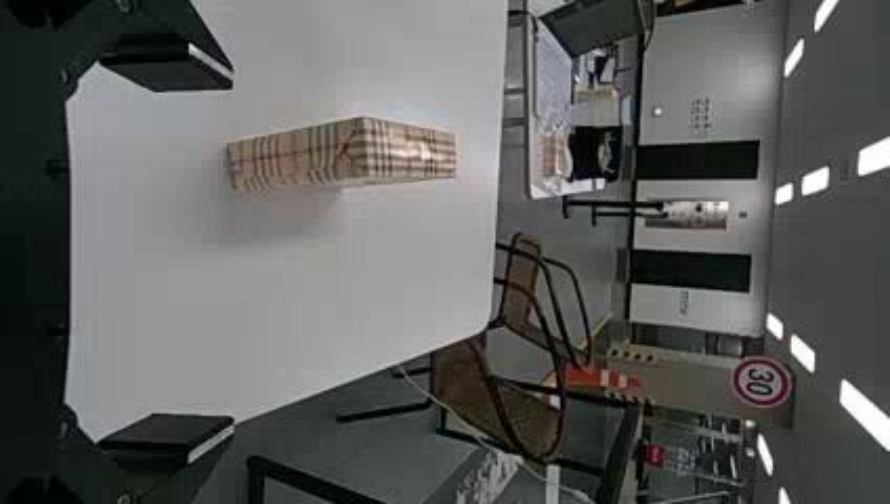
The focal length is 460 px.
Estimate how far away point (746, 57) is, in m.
8.447
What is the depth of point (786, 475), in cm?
647.2
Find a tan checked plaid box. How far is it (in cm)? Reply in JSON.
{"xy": [362, 152], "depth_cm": 23.0}
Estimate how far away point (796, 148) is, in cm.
716.9
